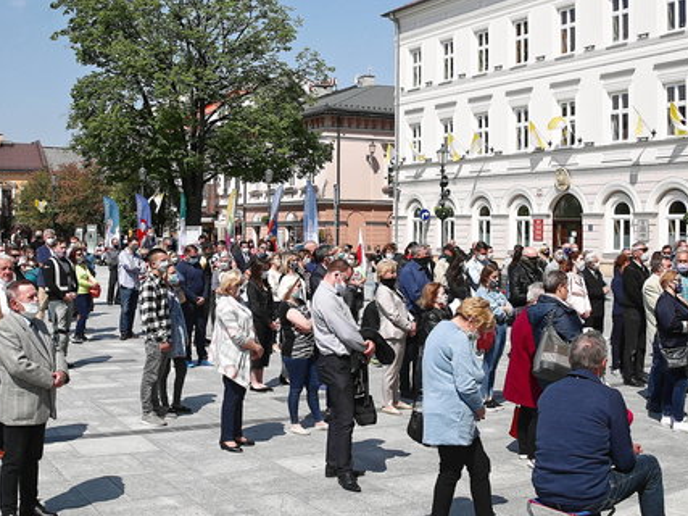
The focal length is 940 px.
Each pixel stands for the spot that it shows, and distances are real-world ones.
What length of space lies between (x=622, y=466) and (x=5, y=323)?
4.16 meters

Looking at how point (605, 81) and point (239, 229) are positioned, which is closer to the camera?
point (605, 81)

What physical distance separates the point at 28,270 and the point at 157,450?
5485 mm

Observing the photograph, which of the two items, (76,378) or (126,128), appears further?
(126,128)

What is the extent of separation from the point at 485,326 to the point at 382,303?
14.2 ft

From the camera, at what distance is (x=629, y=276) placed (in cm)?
1311

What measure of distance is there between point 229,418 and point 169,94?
34034 mm

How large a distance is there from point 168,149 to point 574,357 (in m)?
38.1

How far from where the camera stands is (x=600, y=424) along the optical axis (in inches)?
209

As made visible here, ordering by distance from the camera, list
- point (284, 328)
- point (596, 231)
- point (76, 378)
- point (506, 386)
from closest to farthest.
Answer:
point (506, 386)
point (284, 328)
point (76, 378)
point (596, 231)

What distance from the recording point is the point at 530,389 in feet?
28.6

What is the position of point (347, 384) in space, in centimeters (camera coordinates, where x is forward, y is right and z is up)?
(802, 3, -107)

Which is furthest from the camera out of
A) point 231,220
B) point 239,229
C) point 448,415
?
point 239,229

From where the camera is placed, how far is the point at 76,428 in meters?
10.1

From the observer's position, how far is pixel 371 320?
10916mm

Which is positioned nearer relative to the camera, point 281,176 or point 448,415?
point 448,415

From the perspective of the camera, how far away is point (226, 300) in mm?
9599

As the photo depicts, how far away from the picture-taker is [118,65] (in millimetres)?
41999

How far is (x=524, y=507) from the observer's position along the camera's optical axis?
7.36 m

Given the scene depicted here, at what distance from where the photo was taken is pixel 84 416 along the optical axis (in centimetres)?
1075

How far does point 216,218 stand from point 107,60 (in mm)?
34068

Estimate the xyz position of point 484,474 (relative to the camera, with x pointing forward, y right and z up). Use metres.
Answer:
(6.27, 0.93, -1.43)

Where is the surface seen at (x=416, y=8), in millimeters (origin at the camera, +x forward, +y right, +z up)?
(49444, 3837, 13196)
